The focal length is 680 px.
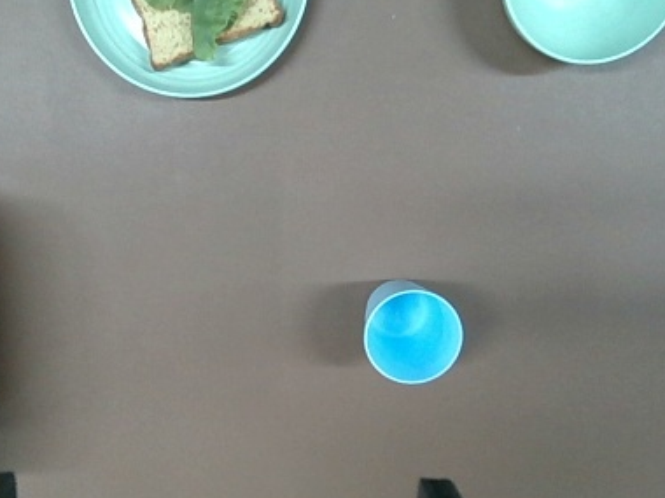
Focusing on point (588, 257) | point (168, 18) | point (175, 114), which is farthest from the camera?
point (588, 257)

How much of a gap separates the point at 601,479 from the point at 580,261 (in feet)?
0.70

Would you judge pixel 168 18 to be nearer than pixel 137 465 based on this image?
Yes

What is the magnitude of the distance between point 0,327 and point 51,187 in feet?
0.47

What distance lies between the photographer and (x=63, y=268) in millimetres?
600

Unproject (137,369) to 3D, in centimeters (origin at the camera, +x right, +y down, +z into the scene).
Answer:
(-18.4, 11.4, 62.1)

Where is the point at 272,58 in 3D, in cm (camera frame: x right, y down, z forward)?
(-5.1, -15.8, 56.1)

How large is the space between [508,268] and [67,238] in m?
0.40

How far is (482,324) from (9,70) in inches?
18.77

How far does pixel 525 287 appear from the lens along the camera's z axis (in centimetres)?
62.6

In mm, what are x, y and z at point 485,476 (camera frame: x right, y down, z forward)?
(144, 216, 658)

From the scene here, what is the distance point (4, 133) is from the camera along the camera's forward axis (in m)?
0.58

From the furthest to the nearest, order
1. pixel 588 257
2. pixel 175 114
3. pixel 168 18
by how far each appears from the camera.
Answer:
pixel 588 257 → pixel 175 114 → pixel 168 18

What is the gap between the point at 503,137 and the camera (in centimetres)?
60.2

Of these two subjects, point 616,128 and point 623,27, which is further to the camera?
point 616,128

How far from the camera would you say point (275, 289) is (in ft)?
2.02

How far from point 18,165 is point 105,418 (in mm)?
251

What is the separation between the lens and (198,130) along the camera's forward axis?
58.6cm

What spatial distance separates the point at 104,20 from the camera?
0.55m

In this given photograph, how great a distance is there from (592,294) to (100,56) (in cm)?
47.5

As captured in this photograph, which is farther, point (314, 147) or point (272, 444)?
point (272, 444)

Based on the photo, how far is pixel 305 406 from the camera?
0.64m

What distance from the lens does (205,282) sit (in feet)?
2.00
